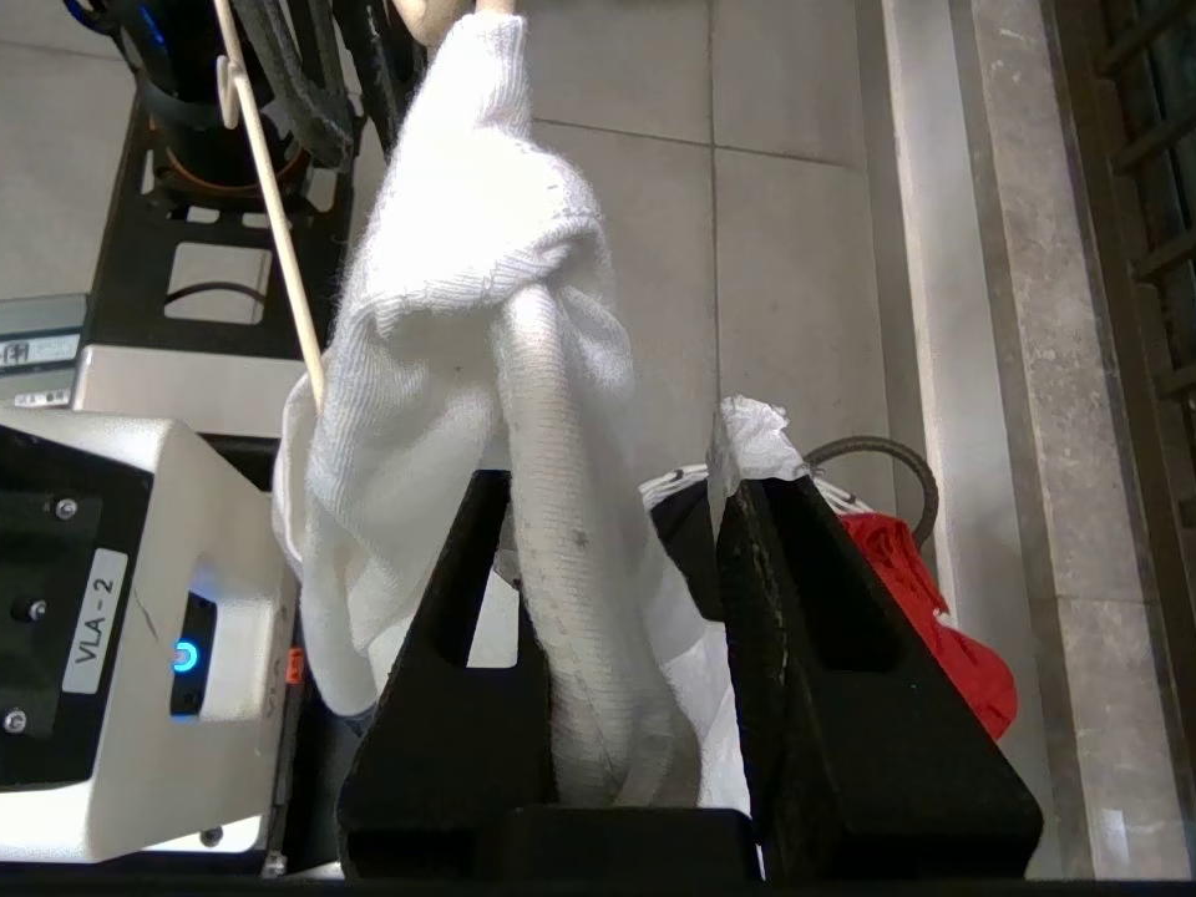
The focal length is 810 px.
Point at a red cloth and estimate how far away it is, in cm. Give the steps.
Position in the image: (976, 668)
Edges: (865, 514), (1012, 720)
Size in the image = sqrt((1012 - 865)^2 + (720 - 514)^2) = 253 px
Physical size: about 19.4 cm
Distance = focal length * physical size / size in the image = 810 * 19.4 / 253 = 62.1 cm
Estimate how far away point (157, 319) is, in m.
0.517
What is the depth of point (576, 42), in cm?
124.0
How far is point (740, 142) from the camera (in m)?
1.226
